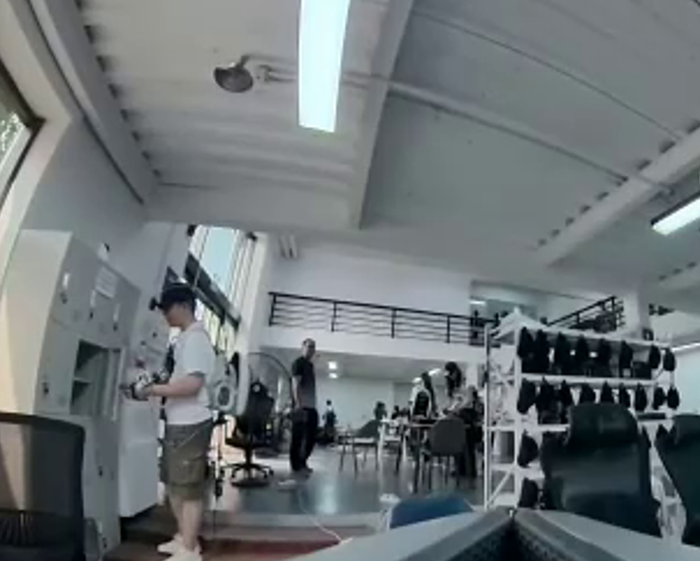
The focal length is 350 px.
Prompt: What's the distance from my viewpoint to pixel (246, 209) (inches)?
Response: 142.1 in

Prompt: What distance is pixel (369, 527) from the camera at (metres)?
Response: 2.835 m

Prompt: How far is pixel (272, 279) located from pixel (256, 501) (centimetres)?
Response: 309.8 cm

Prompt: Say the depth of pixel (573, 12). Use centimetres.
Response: 136.9 cm

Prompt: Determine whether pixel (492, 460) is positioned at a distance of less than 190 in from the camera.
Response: yes

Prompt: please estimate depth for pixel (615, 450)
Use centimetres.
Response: 104.3 cm

